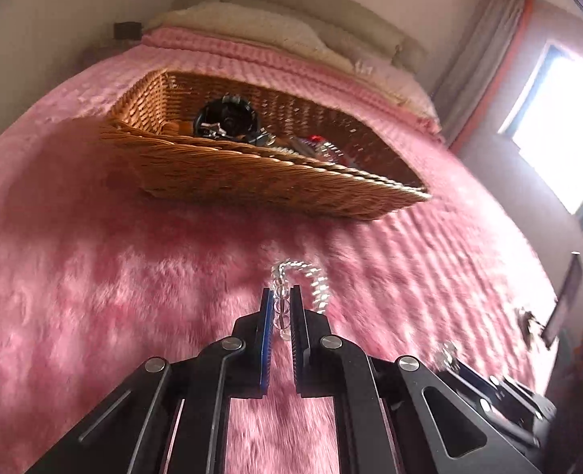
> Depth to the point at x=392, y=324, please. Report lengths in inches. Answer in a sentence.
The point at x=392, y=324 has a depth from the camera of 6.8 inches.
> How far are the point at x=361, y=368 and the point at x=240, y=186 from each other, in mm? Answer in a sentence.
The estimated distance from the point at x=240, y=186 to the point at x=361, y=368 is 133 millimetres.
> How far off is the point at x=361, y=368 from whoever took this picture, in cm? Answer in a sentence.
Seen from the camera, the point at x=361, y=368 lies at a depth of 6.8 centimetres.
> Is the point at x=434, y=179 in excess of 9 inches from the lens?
yep
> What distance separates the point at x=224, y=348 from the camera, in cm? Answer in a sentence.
The distance from the camera to the point at x=224, y=348 is 7.7 centimetres.
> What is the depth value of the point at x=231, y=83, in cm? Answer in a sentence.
Looking through the camera, the point at x=231, y=83 is about 24.0 centimetres away.
